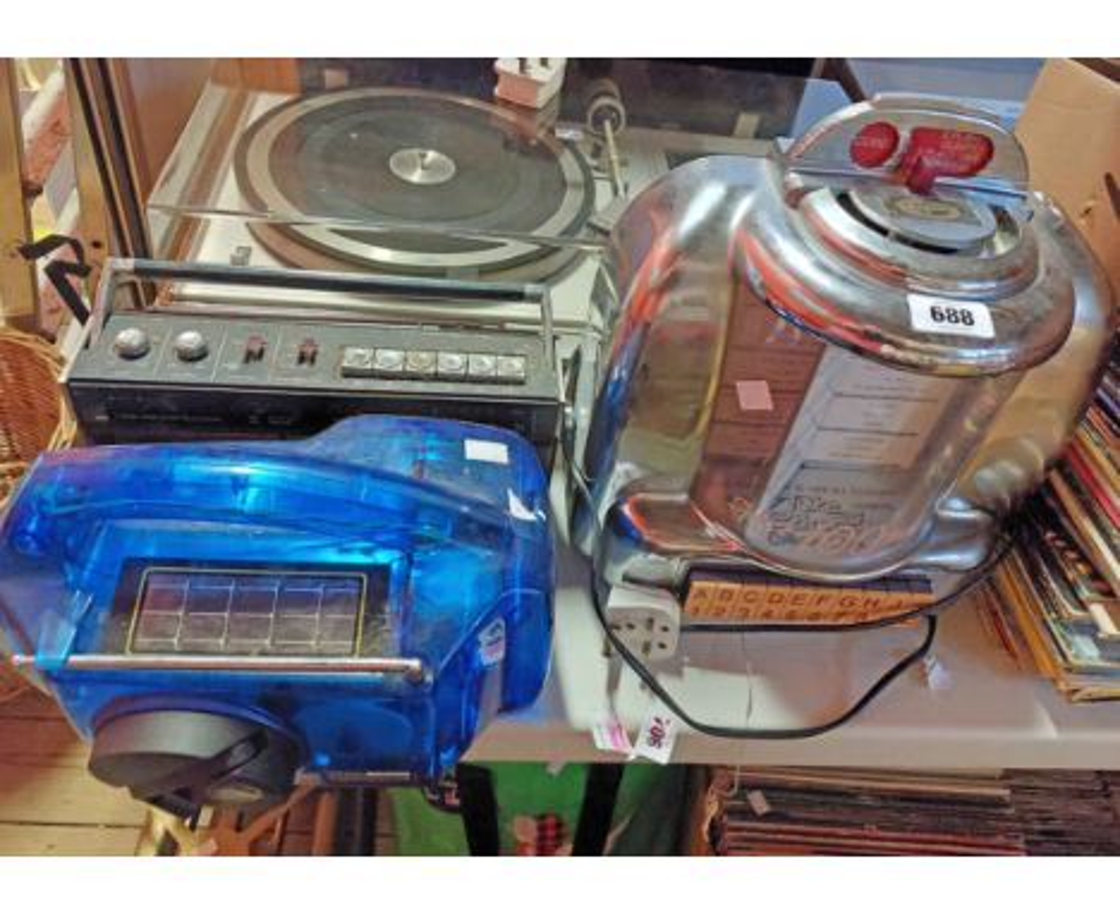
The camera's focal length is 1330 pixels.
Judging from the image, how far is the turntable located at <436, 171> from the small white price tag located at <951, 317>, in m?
About 0.541 meters apart.
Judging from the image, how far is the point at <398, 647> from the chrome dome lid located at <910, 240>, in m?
About 0.361 meters apart.
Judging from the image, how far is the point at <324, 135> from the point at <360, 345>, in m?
About 0.338 meters apart.
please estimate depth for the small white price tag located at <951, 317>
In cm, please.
Maybe 69.1 centimeters.
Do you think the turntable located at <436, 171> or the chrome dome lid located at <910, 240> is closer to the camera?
The chrome dome lid is the nearer one.
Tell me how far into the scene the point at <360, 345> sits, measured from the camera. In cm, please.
86.3 centimeters from the camera.
